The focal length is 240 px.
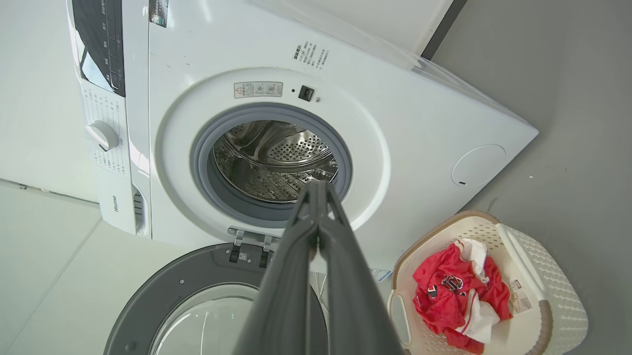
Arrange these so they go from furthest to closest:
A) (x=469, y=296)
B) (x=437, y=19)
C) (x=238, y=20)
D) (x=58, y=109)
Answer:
(x=58, y=109)
(x=437, y=19)
(x=469, y=296)
(x=238, y=20)

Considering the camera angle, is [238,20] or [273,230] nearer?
[238,20]

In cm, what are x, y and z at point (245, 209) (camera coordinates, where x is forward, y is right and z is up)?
(62.6, -17.4, -9.1)

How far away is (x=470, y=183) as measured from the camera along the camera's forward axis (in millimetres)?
540

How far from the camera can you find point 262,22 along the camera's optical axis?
1.105 feet

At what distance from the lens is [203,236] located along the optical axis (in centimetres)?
62.9

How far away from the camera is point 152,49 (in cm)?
35.6

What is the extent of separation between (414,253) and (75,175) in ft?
5.378

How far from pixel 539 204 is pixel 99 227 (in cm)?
170.9

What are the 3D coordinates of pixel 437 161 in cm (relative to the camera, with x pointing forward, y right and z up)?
(49.6, 25.3, 2.5)

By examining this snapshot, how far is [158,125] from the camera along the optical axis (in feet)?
1.426

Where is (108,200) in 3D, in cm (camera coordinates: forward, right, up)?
(56.5, -48.1, -6.3)

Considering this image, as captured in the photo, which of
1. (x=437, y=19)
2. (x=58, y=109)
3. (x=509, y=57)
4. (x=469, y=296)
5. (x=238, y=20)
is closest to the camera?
(x=238, y=20)

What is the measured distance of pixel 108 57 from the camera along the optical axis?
0.367 m

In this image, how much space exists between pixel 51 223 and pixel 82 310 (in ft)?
1.820

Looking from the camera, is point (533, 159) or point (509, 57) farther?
point (509, 57)

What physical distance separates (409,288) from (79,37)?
2.557 feet

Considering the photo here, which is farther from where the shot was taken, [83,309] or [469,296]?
[83,309]

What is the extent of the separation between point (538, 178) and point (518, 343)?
0.313 meters

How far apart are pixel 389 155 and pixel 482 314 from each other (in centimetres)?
35.5

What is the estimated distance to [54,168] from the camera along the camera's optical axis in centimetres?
121.5

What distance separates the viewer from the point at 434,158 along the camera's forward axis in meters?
0.491

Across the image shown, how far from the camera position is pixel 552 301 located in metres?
0.292
